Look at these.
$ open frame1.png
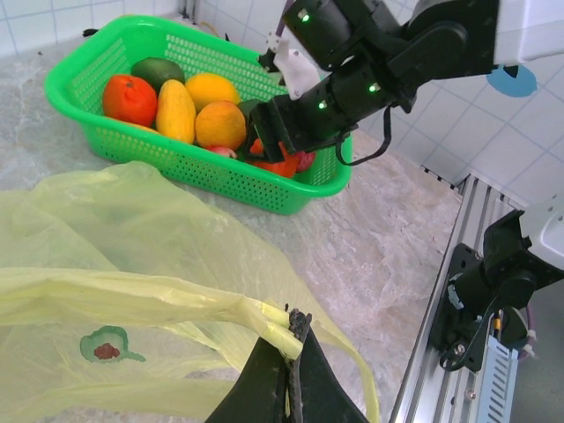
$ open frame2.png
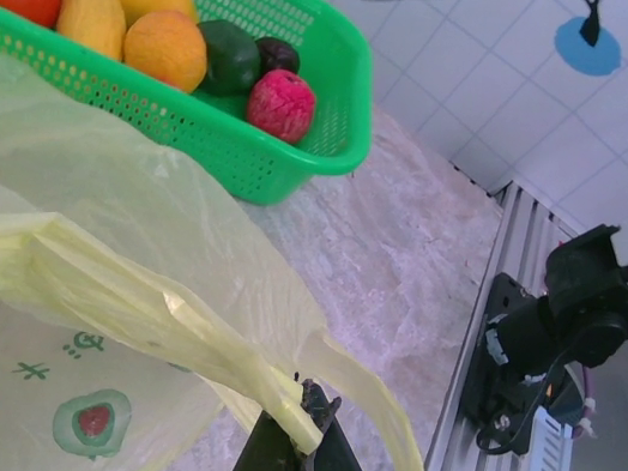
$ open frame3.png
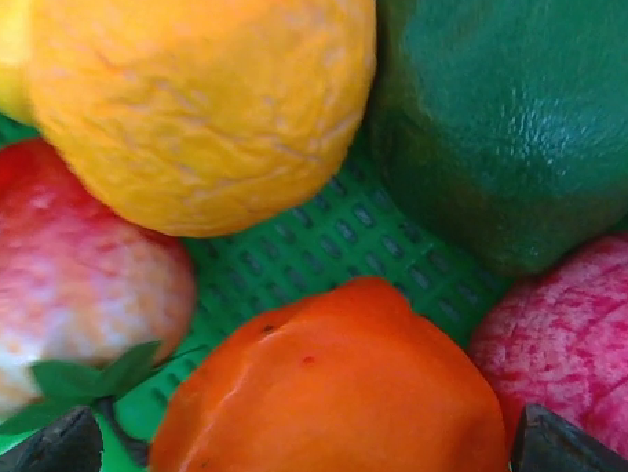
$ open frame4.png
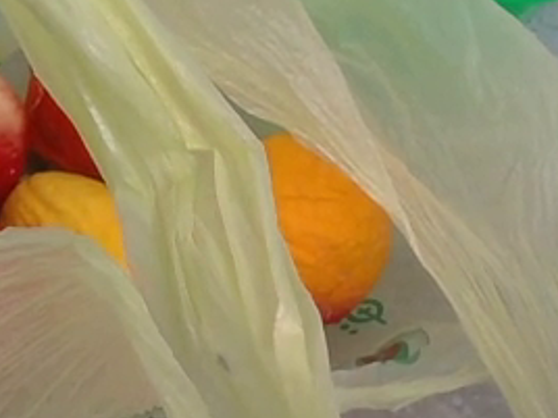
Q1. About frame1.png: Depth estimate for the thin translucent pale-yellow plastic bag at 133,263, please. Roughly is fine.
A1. 14 in

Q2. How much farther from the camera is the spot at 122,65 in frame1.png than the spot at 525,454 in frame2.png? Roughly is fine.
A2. 4 in

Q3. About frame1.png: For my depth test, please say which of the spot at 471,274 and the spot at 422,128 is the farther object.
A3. the spot at 422,128

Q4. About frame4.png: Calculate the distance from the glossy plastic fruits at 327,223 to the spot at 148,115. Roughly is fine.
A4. 8 in

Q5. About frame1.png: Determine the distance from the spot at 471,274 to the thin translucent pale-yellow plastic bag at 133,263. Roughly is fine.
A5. 16 in

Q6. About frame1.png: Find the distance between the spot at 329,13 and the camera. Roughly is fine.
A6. 11 in

